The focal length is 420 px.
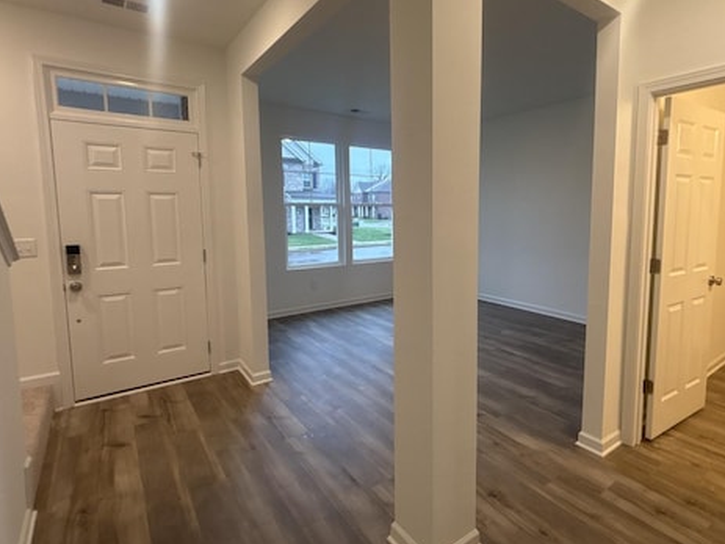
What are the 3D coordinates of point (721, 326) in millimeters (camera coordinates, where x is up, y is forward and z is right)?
(-488, 3359, 3195)

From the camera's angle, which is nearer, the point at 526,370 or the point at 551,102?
the point at 526,370

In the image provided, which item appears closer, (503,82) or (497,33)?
(497,33)

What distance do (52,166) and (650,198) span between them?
3864 millimetres

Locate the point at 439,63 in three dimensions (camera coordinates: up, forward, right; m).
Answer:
(0.72, 1.37, 0.27)

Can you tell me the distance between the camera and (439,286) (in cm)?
150

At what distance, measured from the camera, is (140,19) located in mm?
3062

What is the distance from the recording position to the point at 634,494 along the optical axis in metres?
1.99

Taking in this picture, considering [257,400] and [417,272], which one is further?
[257,400]

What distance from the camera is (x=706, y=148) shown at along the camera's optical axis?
2.31 metres

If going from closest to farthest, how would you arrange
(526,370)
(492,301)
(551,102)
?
(526,370) < (551,102) < (492,301)

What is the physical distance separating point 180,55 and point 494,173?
425 centimetres

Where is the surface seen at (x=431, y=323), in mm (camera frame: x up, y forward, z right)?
(-185, 1513, 262)

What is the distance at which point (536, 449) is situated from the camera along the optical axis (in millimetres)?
2422

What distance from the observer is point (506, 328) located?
483 cm

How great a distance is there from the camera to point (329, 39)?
126 inches

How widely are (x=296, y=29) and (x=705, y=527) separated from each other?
10.5 feet

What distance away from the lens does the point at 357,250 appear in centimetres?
636

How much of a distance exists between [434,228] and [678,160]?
177 cm

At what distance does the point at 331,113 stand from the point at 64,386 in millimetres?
4233

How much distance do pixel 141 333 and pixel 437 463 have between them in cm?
279

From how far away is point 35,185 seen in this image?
3110 millimetres

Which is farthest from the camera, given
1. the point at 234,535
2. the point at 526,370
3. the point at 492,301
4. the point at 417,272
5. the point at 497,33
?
the point at 492,301
